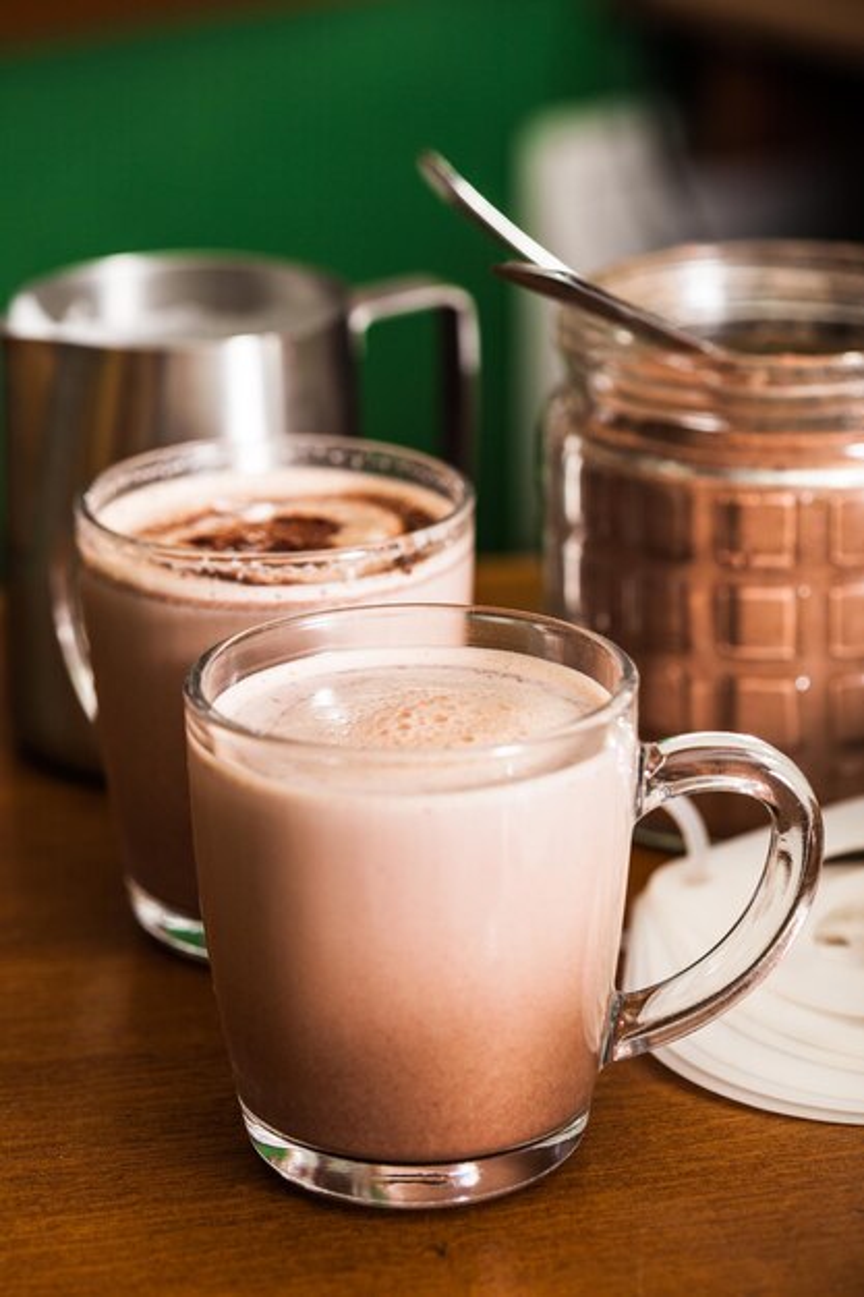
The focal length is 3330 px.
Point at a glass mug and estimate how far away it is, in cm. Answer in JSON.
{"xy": [448, 891], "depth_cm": 57.4}
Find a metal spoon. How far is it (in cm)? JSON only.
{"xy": [554, 268], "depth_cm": 69.9}
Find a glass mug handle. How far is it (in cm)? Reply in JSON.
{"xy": [761, 908], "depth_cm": 61.2}
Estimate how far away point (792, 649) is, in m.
0.739
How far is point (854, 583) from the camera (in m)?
0.734
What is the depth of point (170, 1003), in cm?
67.9
